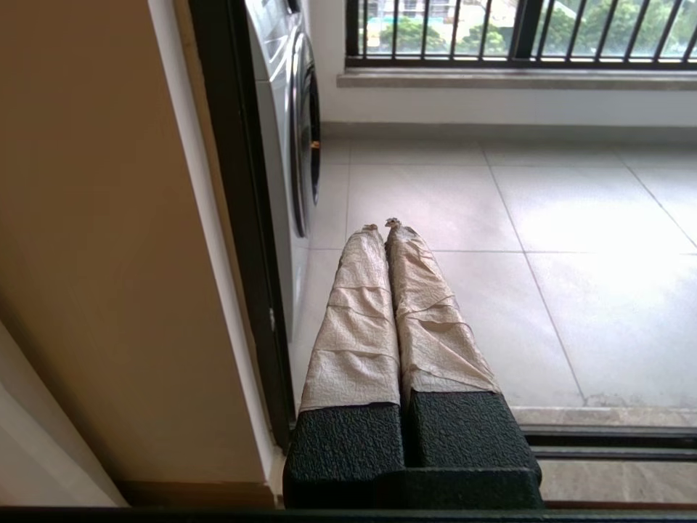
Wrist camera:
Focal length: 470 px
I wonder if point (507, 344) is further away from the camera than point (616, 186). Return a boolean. false
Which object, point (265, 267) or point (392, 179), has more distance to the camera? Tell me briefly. I think point (392, 179).
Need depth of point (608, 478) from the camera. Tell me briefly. 0.96 m, roughly.
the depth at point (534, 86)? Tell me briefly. Estimated at 2.12 m.
